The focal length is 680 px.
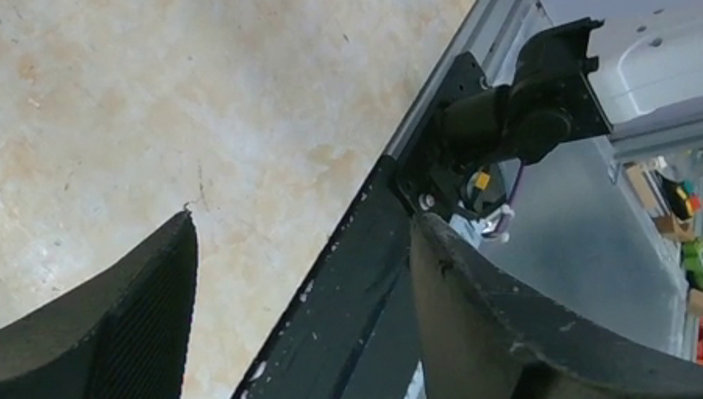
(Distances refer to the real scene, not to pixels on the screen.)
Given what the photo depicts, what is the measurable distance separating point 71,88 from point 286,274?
17.8 cm

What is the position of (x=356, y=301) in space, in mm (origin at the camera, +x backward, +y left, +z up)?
(-481, -2, -70)

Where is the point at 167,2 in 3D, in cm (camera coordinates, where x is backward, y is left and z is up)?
(-40.2, 11.4, 12.2)

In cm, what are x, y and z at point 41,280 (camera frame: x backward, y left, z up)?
(-31.9, 15.0, -3.9)

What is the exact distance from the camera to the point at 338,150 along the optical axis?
1.635ft

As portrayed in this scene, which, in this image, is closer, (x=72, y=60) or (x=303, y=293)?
(x=72, y=60)

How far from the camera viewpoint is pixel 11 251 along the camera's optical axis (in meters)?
0.31

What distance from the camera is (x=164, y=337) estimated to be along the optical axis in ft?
0.37

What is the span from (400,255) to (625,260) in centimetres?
43.7

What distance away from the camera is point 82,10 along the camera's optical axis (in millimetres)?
357

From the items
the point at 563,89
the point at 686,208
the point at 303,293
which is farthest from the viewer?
the point at 686,208

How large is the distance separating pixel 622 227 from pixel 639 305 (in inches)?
3.74

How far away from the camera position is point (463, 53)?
64.7cm

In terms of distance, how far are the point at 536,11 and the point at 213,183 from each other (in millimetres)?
542

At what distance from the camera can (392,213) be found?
1.735ft

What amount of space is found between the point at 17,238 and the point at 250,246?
14.4cm

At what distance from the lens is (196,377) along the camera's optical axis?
376 mm

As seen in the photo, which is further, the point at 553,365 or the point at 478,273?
the point at 478,273

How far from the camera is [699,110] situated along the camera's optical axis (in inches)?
32.58

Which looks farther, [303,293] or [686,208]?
[686,208]

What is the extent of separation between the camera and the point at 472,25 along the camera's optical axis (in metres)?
0.69

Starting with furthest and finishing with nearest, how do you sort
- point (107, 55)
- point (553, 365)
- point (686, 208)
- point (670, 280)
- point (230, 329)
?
1. point (686, 208)
2. point (670, 280)
3. point (230, 329)
4. point (107, 55)
5. point (553, 365)

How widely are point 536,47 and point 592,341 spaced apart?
1.558 ft
